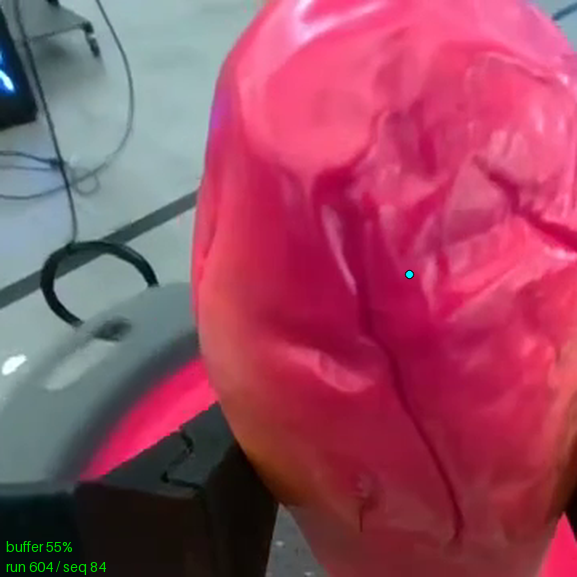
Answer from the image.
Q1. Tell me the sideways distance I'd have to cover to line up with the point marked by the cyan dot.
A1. 0.5 cm left.

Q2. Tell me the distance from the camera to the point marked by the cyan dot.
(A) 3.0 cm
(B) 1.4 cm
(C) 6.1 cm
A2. C

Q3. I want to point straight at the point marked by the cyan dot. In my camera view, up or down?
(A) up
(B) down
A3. A

